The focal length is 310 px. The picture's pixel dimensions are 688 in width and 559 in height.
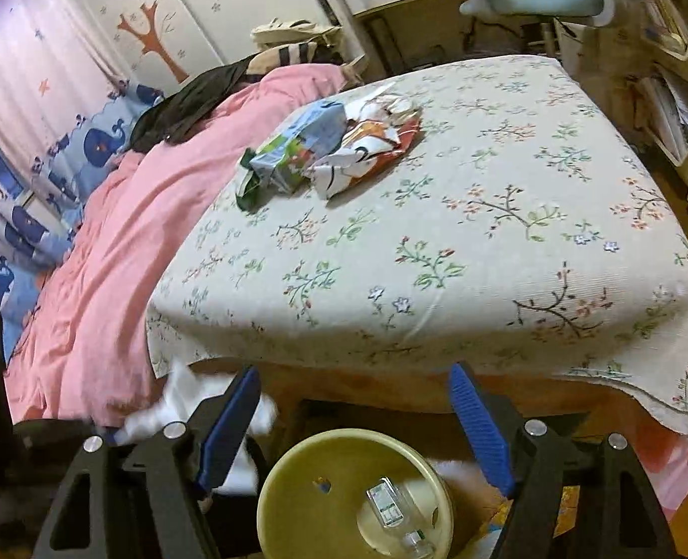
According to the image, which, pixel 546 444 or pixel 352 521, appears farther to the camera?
pixel 352 521

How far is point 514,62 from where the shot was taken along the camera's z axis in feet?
1.114

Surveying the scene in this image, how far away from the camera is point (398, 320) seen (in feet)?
0.543

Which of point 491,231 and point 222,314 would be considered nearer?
point 491,231

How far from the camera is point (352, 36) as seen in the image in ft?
3.126

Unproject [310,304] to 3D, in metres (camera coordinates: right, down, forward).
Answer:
(-0.021, 0.015, 0.194)

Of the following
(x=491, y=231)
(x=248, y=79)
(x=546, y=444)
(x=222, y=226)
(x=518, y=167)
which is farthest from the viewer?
(x=248, y=79)

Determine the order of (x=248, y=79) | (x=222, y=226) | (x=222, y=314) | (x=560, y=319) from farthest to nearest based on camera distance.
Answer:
(x=248, y=79) → (x=222, y=226) → (x=222, y=314) → (x=560, y=319)

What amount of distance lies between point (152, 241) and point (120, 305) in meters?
0.098

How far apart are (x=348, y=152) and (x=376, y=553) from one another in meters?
0.527

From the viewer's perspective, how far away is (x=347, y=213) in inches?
9.51

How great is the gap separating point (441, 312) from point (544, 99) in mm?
288

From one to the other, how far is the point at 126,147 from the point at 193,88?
577mm

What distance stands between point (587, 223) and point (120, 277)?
47.6 centimetres

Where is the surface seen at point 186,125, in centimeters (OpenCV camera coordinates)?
(-42.7, -41.6, 67.7)

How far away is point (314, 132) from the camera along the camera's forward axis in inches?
12.11

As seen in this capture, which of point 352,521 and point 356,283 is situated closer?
point 356,283

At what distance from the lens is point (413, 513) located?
0.346 meters

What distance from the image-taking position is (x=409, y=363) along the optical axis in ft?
0.628

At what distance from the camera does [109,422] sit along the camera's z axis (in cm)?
24.8

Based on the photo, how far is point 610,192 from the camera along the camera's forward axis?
5.31 inches

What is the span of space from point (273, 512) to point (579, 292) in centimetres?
36.8

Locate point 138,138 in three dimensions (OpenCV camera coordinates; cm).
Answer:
(-94.3, -65.0, 107.1)
